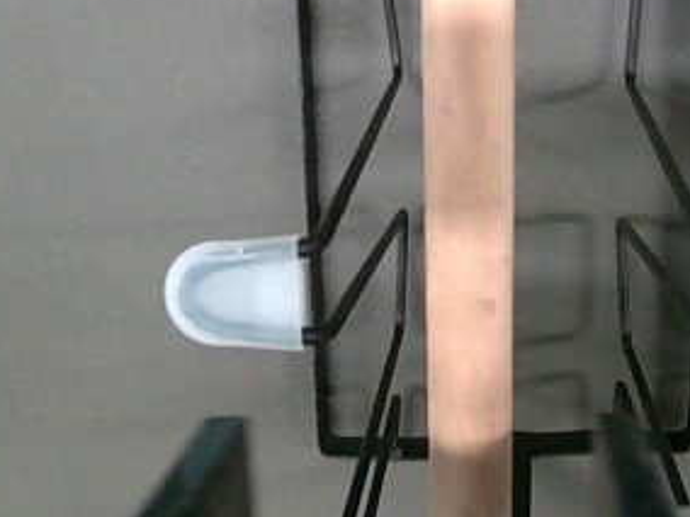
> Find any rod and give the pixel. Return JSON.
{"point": [472, 40]}
